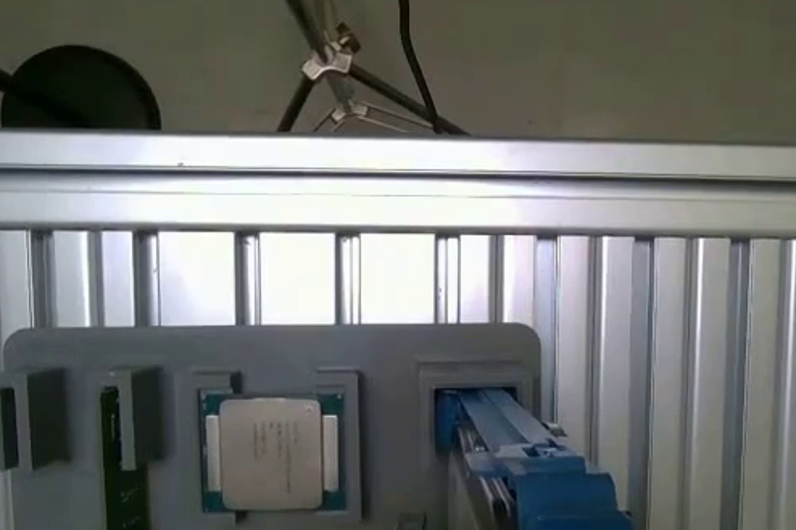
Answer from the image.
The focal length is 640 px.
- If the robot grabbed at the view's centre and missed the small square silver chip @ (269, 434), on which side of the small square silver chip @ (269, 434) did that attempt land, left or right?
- right
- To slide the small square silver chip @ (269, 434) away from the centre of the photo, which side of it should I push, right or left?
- right
